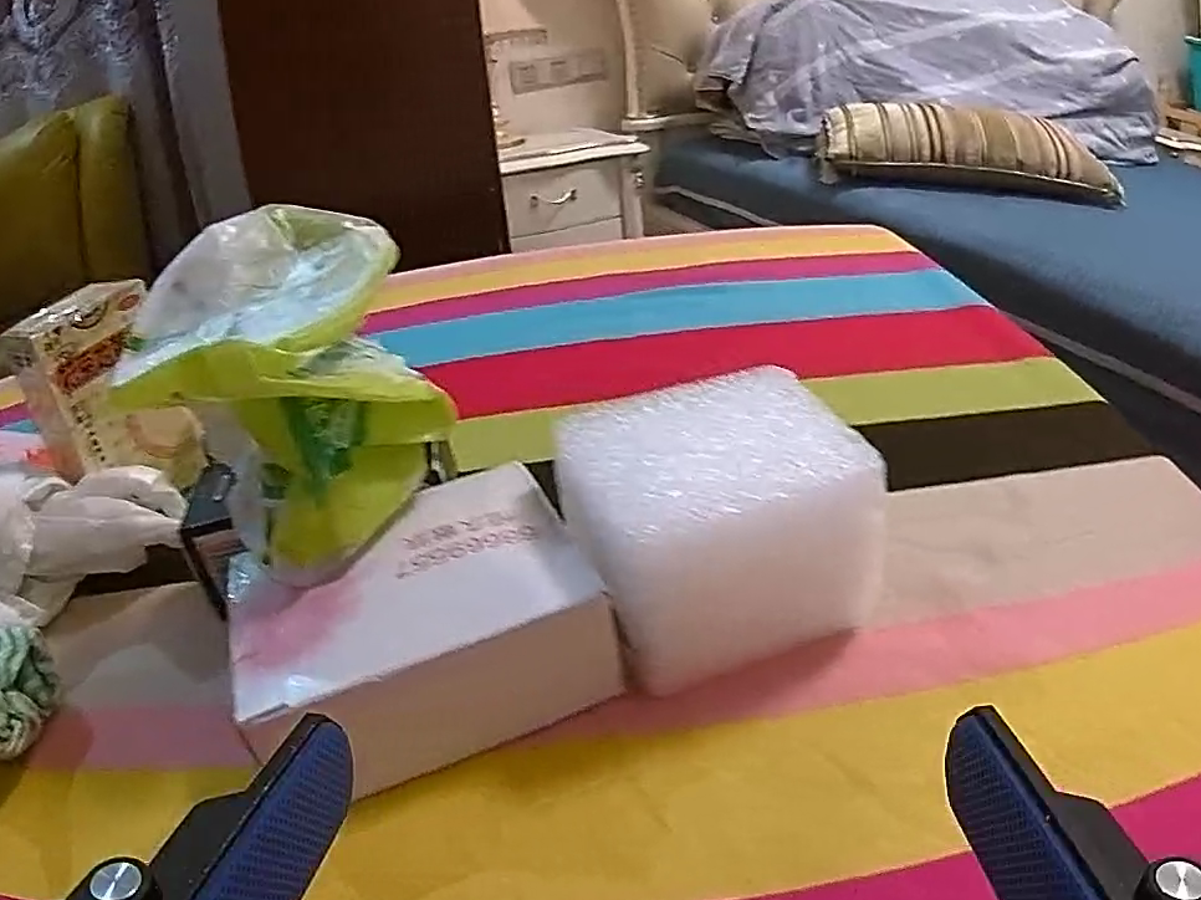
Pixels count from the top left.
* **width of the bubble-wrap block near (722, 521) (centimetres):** 7.0
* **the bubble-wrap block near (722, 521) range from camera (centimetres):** 16.2
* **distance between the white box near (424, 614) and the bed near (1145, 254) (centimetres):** 112.2
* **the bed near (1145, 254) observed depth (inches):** 35.1
